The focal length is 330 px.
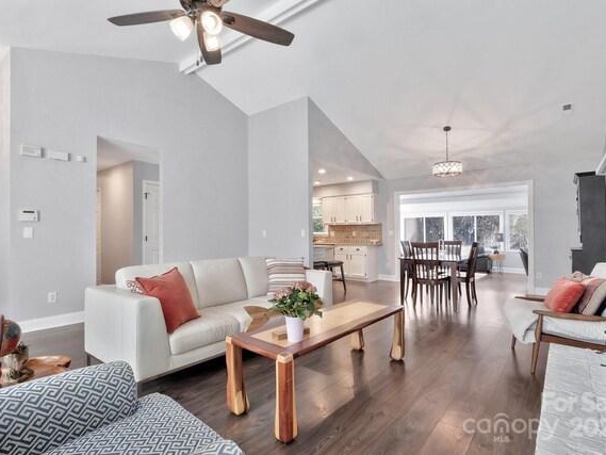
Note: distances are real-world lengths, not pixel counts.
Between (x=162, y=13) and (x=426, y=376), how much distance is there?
330 centimetres

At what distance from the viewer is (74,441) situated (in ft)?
3.45

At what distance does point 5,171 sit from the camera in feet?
12.5

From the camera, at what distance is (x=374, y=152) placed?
651cm

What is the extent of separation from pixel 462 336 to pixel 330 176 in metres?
4.58

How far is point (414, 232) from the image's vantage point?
424 inches

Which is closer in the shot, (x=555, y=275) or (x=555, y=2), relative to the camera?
(x=555, y=2)

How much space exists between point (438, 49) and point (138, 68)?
13.1 feet

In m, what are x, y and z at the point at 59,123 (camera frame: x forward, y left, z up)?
(4.01, 2.92, 1.25)

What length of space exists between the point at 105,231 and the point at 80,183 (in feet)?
8.33

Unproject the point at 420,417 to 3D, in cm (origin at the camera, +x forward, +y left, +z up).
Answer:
(191, -69, -111)

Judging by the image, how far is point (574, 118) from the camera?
180 inches

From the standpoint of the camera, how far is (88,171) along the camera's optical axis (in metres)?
4.22

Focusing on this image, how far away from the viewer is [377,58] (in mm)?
4319

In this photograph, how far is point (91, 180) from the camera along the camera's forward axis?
423cm

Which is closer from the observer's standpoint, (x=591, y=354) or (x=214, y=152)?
(x=591, y=354)

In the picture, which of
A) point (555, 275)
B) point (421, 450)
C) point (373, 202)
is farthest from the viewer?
point (373, 202)

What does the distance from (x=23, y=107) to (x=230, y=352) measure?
3863 mm

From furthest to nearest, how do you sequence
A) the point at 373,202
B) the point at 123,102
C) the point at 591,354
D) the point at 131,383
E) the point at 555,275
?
the point at 373,202
the point at 555,275
the point at 123,102
the point at 591,354
the point at 131,383

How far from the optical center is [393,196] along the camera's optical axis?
735 centimetres

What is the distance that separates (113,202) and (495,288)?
7.40 m

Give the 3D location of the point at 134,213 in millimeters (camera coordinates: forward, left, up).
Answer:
(5777, 2913, 241)

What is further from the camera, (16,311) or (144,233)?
(144,233)
